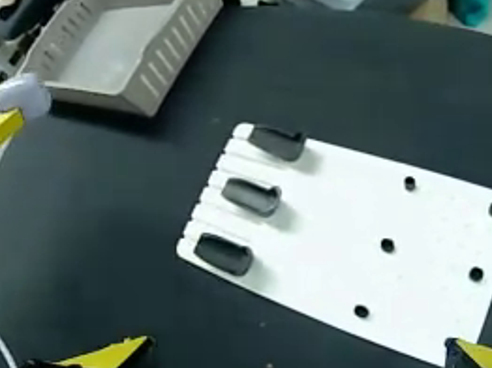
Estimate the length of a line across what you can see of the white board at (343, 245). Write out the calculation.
True span: about 15.7 cm
Edge pixels: (319, 319), (373, 157)
Span in the image = sqrt((373 - 319)^2 + (319 - 157)^2) = 171 px
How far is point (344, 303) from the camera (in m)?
0.33
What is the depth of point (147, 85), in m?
0.46
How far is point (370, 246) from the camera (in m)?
0.34
